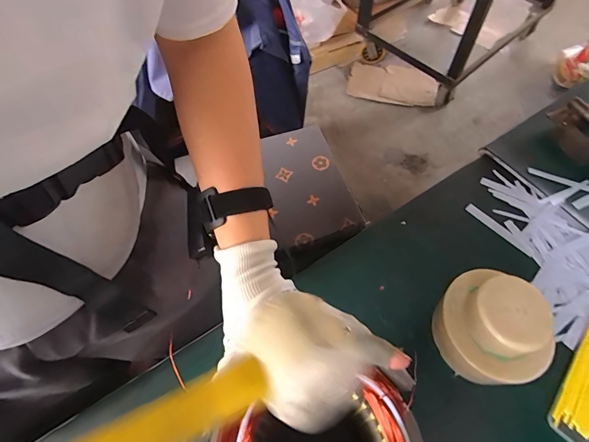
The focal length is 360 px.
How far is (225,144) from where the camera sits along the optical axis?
1.034ft

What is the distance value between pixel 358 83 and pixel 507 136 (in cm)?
143.0

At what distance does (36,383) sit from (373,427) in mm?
297

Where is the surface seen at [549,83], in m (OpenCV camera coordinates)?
(1.488, -0.802, 1.905)

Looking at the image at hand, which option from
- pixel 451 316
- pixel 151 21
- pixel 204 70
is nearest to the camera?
pixel 151 21

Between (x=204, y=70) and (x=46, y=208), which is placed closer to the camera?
(x=46, y=208)

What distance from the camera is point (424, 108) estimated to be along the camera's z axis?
1.829m

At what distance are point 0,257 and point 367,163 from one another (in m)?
1.479

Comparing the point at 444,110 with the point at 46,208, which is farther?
the point at 444,110

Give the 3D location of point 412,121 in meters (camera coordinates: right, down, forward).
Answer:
(0.590, -0.500, 1.700)

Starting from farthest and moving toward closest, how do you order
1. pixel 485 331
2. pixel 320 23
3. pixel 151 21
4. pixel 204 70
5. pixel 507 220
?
pixel 320 23, pixel 507 220, pixel 485 331, pixel 204 70, pixel 151 21

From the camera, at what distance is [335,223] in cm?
85.1

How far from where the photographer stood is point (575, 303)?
1.567ft

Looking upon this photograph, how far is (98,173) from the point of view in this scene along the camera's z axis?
290 mm

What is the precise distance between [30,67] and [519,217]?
60.2 cm

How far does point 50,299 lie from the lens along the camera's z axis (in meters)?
0.301

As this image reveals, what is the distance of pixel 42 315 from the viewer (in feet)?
0.998

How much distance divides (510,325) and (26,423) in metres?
0.497

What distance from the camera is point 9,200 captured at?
243 millimetres

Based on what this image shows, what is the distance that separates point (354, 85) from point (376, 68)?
196mm

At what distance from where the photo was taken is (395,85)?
6.195ft

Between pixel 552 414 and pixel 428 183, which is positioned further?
pixel 428 183

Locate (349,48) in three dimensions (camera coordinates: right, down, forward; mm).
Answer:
(318, -994, 1938)
